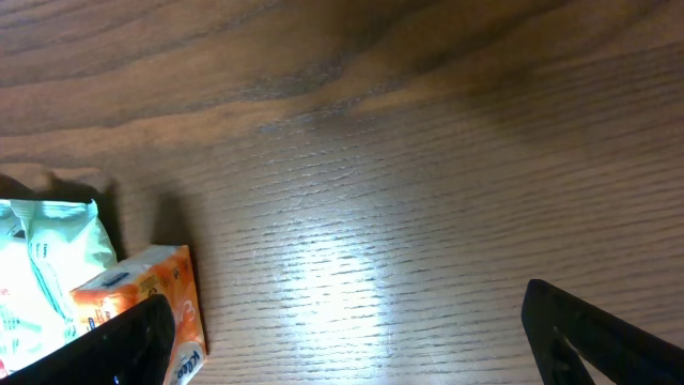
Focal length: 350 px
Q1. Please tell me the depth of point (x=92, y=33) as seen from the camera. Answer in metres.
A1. 0.164 meters.

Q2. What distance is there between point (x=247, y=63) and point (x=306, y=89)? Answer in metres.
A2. 0.029 meters.

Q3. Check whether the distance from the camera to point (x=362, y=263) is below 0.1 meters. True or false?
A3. False.

